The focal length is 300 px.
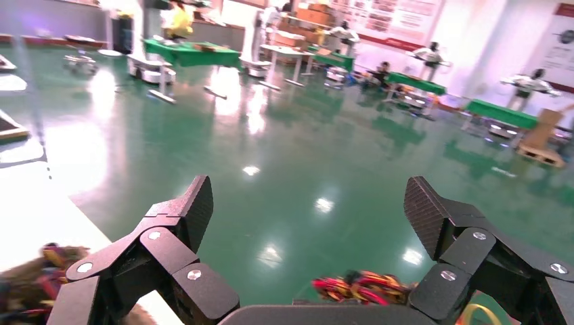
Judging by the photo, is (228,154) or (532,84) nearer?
(228,154)

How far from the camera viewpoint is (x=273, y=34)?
6.15m

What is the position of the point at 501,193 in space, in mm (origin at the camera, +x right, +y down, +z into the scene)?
(2392, 310, 3296)

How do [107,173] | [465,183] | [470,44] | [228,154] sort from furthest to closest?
1. [470,44]
2. [465,183]
3. [228,154]
4. [107,173]

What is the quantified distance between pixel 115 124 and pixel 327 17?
18.727 ft

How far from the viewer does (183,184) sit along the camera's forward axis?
7.176 feet

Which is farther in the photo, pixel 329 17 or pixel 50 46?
pixel 329 17

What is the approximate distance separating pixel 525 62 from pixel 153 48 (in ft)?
21.19

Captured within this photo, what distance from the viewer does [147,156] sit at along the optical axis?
2.43 meters

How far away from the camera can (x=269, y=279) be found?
1.59 meters

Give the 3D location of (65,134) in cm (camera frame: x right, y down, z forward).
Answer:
(-191.8, -27.0, 251.5)

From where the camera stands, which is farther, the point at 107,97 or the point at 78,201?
the point at 107,97

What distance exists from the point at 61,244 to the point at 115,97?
10.347ft

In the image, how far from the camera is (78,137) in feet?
8.22

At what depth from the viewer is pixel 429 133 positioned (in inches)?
182.19

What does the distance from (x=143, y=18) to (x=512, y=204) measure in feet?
16.40

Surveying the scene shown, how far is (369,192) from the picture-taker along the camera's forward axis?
2.61 m

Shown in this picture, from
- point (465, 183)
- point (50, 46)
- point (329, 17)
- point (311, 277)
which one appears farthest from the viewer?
point (329, 17)

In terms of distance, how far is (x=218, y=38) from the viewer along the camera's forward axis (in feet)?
23.57

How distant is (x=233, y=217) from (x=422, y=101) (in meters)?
5.09

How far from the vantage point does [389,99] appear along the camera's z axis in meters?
5.88

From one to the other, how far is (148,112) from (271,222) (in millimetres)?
2085

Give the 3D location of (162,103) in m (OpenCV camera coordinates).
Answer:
(-1.509, -0.744, 3.500)
